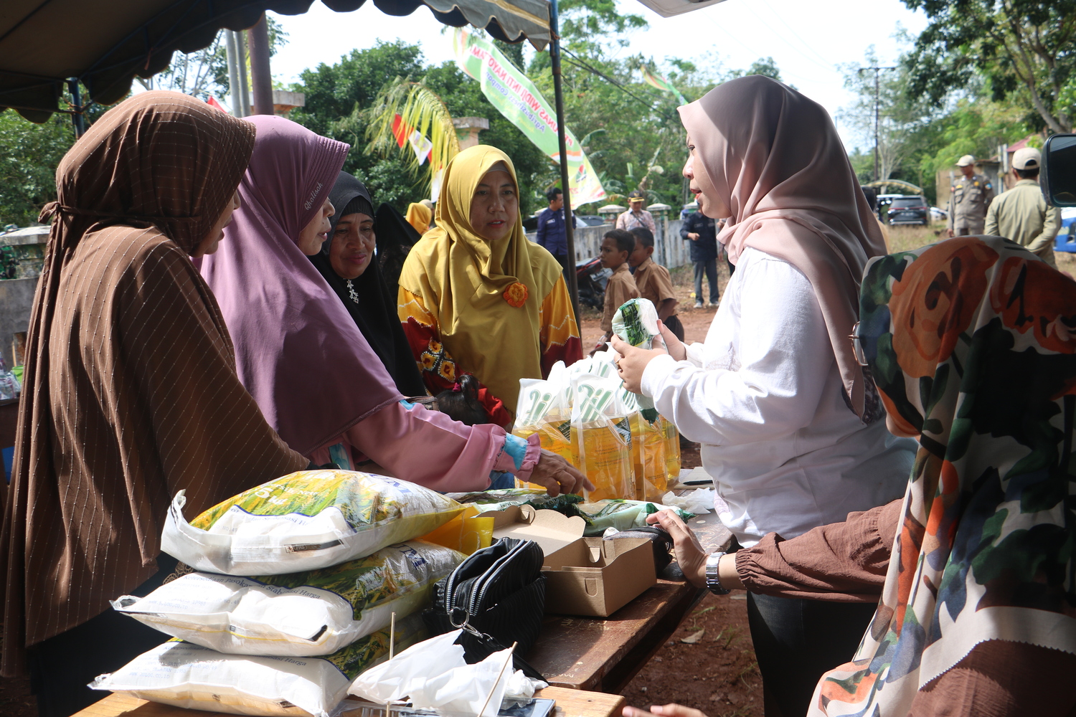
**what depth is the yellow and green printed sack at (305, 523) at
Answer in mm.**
~1144 millimetres

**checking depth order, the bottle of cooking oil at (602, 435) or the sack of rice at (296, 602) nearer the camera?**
the sack of rice

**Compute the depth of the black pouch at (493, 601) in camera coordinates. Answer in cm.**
~118.5 centimetres

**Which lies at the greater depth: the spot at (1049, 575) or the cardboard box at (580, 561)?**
the cardboard box at (580, 561)

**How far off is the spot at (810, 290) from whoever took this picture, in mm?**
~1344 millimetres

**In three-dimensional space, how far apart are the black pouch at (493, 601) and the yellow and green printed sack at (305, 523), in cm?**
~23.2 centimetres

